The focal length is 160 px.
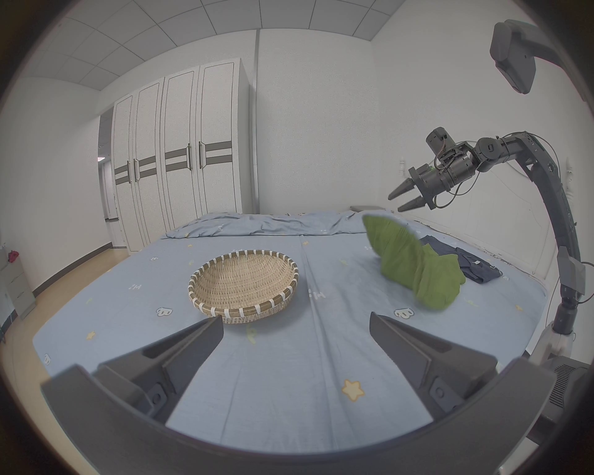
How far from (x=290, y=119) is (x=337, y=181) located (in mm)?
922

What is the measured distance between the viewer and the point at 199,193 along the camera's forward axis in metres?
1.28

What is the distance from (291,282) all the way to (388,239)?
0.944ft

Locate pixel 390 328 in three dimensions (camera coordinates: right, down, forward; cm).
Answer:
(4.7, 4.6, 6.8)

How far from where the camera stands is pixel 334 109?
1556 millimetres

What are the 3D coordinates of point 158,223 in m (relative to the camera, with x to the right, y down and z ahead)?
(-1.408, -0.152, 1.316)

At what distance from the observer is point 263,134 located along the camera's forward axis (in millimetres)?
1609

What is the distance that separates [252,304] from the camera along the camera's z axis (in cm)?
38.1

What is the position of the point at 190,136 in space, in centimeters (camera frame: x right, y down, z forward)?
(-93.6, -89.0, 109.9)

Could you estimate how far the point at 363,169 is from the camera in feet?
6.00

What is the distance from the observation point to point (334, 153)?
1744 millimetres

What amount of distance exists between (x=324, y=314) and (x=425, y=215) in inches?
51.69

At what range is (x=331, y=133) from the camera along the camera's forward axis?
5.442 feet

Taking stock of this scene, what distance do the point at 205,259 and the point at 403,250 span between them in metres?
0.70

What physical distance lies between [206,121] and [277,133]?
803 mm

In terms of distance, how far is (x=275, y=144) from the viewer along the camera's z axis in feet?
5.45

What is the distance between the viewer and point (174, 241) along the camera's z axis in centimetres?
82.0

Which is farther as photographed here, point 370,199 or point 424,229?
point 370,199

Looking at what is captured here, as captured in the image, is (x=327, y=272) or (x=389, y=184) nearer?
(x=327, y=272)

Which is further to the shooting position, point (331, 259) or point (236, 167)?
point (236, 167)

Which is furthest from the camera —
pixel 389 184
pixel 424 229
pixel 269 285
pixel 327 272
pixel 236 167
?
pixel 389 184

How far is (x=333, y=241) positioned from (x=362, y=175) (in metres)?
1.48

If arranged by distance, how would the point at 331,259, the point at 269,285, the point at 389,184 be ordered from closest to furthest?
the point at 269,285
the point at 331,259
the point at 389,184
